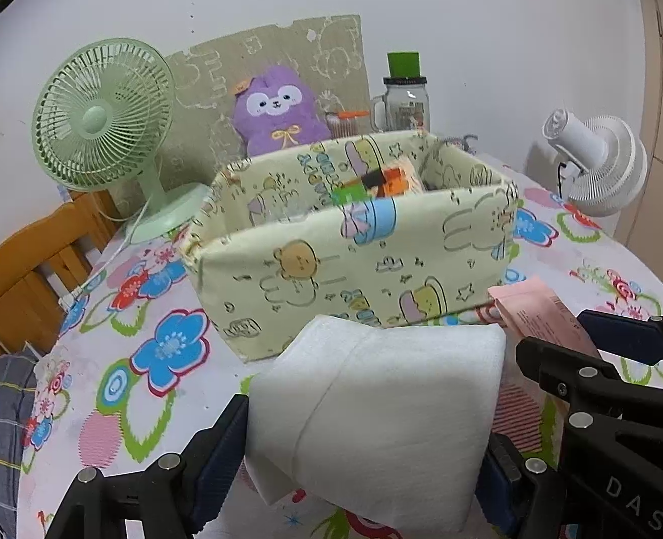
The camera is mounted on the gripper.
The spot at (178,314) lies at roughly 0.27 m from the camera.
Comparing how far the pale green cartoon-print fabric box at (347,273) and the white folded foam sheet at (377,413) are from the camera, the nearer is the white folded foam sheet.
Looking at the purple plush at (274,111) and the spot at (445,390), the camera sits closer to the spot at (445,390).
The camera sees the spot at (354,166) at a depth of 0.28 m.
In this photo, of the spot at (471,348) and the spot at (599,299), the more distant one is the spot at (599,299).
Seen from the camera, the spot at (493,149) lies at a depth of 0.67 m.
